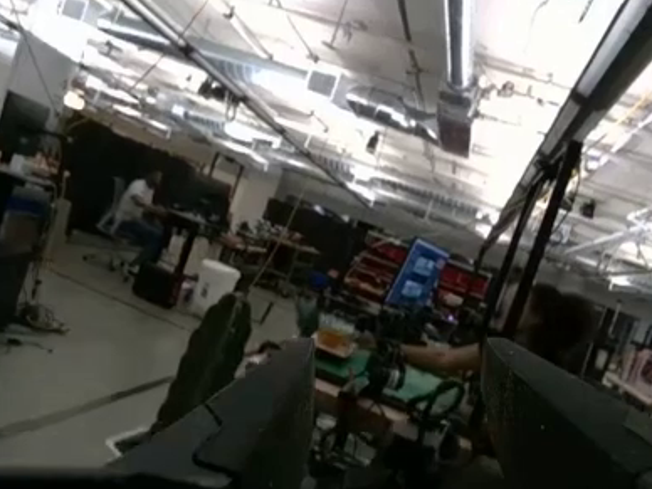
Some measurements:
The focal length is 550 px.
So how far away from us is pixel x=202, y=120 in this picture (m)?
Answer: 5.983
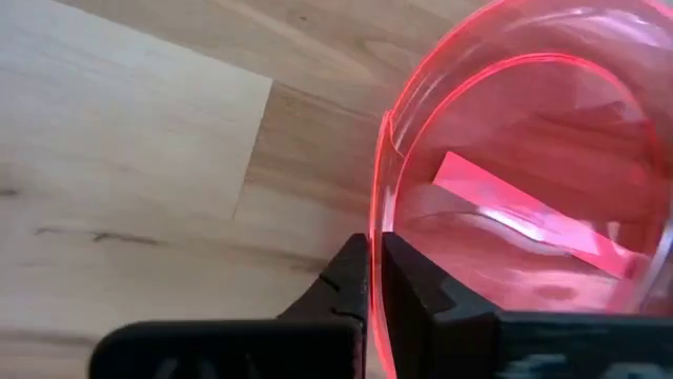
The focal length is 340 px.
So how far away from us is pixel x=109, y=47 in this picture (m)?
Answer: 0.092
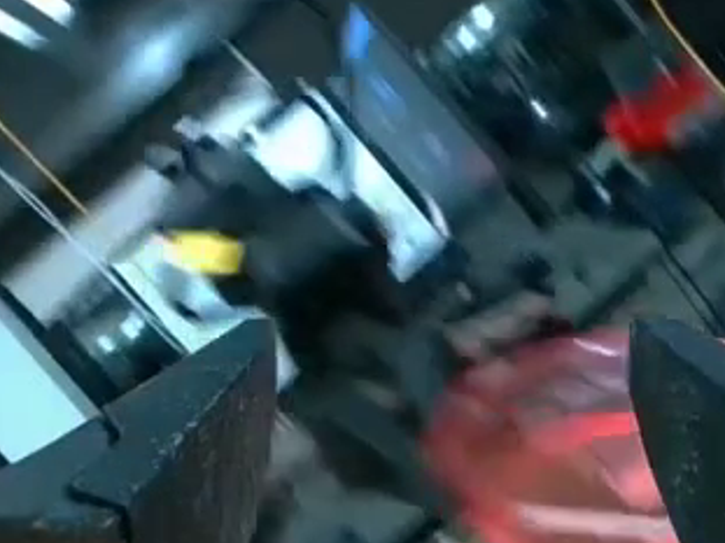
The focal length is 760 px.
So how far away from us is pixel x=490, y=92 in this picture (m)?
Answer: 3.400
